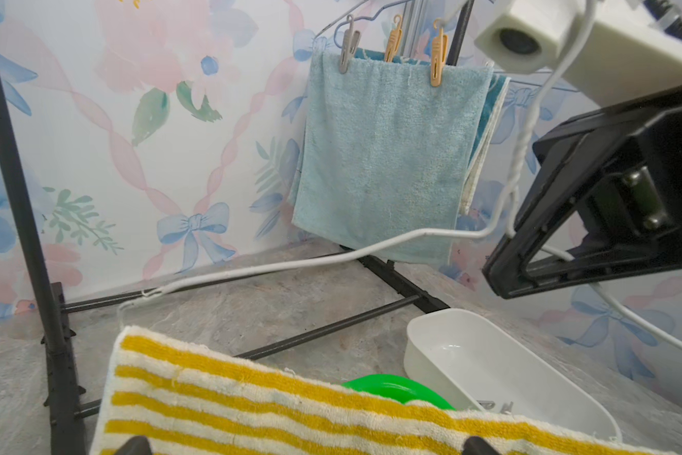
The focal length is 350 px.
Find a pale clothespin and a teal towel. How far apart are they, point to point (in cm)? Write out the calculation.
Pale clothespin: at (350, 42), depth ≈ 54.5 cm
Teal towel: at (391, 134), depth ≈ 54.9 cm
Gap across the image ≈ 15.0 cm
Depth gap = 54.9 - 54.5 = 0.4 cm
Total distance = sqrt(gap across the image^2 + depth gap^2) = sqrt(15.0^2 + 0.4^2) = 15.0 cm
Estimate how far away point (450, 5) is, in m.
0.75
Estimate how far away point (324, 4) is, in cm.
65.7
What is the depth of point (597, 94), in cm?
16.4
